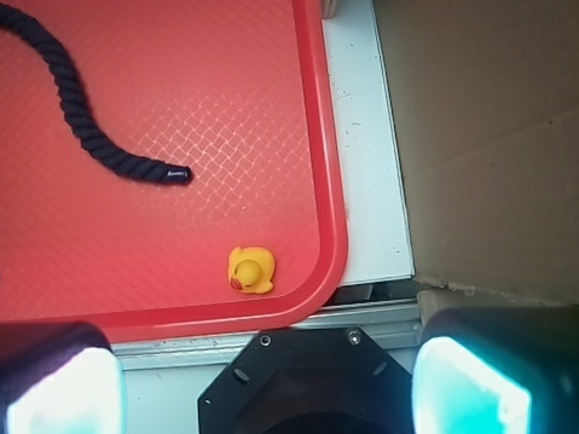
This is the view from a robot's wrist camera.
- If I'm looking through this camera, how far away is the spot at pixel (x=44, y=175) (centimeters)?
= 28.2
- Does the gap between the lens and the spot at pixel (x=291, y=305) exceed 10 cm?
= Yes
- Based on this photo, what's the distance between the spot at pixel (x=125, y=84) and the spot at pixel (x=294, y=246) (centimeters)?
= 17.7
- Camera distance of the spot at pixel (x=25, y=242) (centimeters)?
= 27.8
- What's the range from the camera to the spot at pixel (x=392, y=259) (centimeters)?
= 29.9
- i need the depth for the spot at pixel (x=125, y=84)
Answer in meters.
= 0.290
